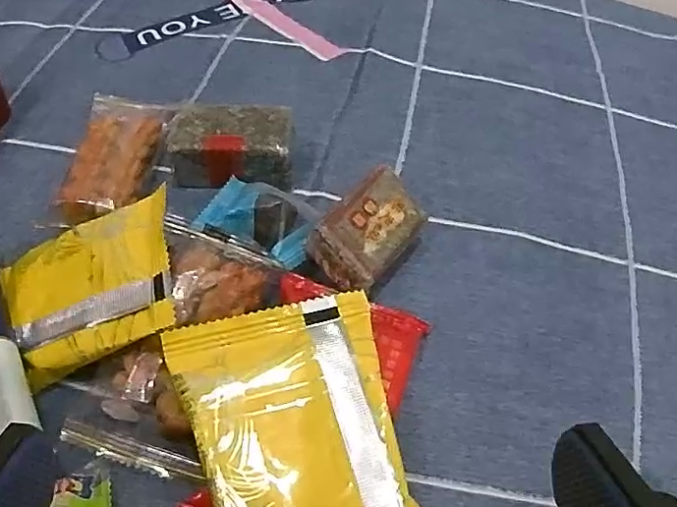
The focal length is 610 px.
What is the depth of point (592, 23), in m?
0.408
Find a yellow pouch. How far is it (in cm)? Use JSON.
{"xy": [281, 392], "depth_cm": 19.3}
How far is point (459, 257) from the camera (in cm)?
27.1
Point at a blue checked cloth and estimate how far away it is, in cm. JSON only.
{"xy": [674, 241], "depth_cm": 27.7}
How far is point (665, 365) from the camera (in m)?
0.233
